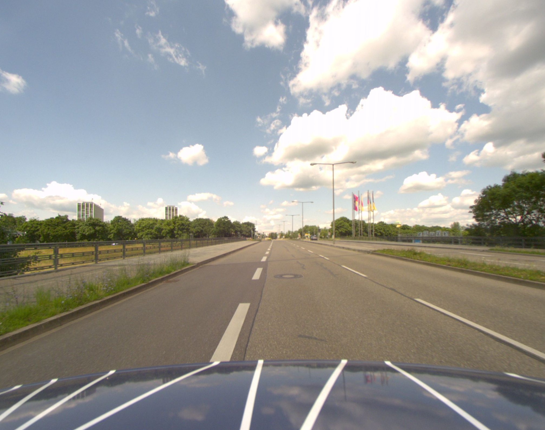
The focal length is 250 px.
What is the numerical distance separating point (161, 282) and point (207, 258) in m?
7.30

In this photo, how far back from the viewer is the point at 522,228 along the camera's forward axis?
28571mm

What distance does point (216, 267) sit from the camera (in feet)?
42.5

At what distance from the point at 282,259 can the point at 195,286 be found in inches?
312

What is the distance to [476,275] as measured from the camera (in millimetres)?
8237

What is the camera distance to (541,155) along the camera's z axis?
22130 millimetres

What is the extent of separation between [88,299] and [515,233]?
114ft

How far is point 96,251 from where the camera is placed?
11.2m

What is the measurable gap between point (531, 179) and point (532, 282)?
921 inches

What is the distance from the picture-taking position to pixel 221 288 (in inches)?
295

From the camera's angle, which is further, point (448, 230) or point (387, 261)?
point (448, 230)

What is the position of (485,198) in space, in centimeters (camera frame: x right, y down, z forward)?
(2282, -161, 2802)

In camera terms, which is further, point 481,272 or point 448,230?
point 448,230

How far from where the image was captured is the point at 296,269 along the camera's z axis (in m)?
10.9

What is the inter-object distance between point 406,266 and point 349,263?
258cm

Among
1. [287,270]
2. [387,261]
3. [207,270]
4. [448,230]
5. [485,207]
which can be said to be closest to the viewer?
[287,270]

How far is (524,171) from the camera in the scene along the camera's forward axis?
89.0ft

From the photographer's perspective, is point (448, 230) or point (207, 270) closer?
point (207, 270)

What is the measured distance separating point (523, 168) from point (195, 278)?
113 ft

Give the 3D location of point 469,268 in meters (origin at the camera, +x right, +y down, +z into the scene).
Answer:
(6.97, 1.95, 9.00)

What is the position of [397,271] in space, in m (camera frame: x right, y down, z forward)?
(4.94, 2.29, 9.97)

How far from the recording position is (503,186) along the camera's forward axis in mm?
25224

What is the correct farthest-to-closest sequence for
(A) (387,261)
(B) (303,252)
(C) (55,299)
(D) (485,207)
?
(D) (485,207) > (B) (303,252) > (A) (387,261) > (C) (55,299)
